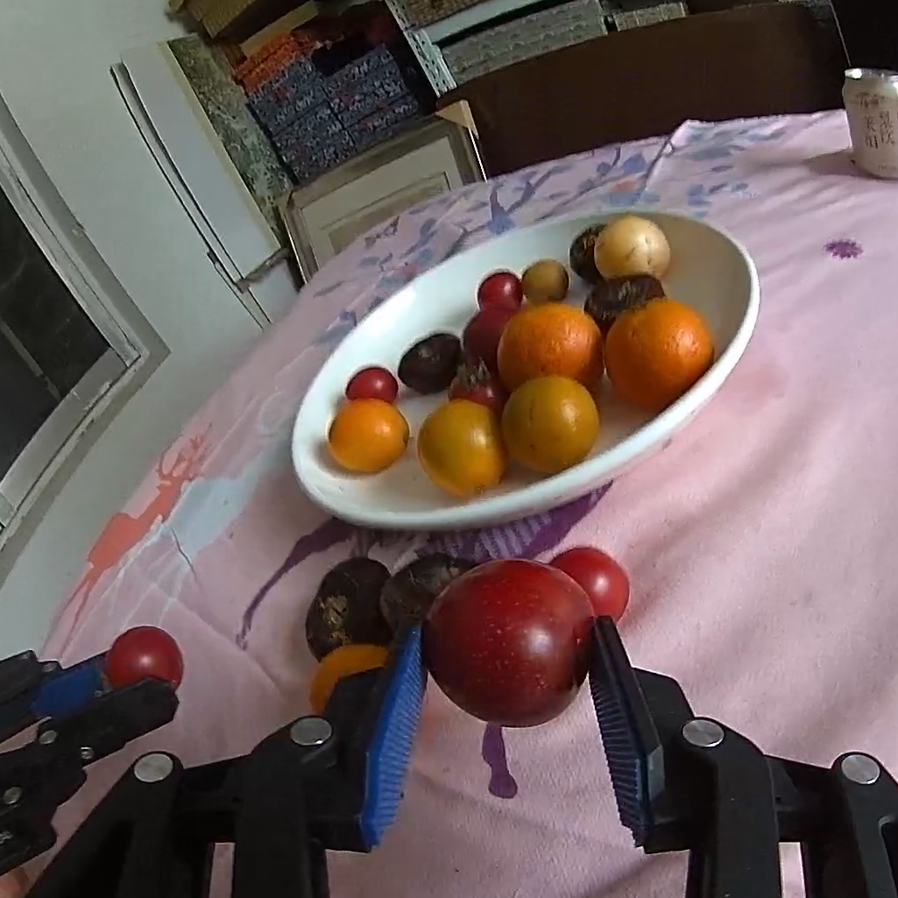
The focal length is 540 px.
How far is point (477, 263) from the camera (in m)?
0.35
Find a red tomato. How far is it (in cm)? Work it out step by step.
Location: (590, 568)
Edge pixels: (571, 548), (625, 608)
Size in pixels = sqrt((625 - 571)^2 + (608 - 548)^2) = 81 px
Real size ≈ 2.5 cm
Depth = focal length * real size / size in pixels = 540 * 2.5 / 81 = 16.7 cm
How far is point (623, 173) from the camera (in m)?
0.46
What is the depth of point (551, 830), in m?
0.13
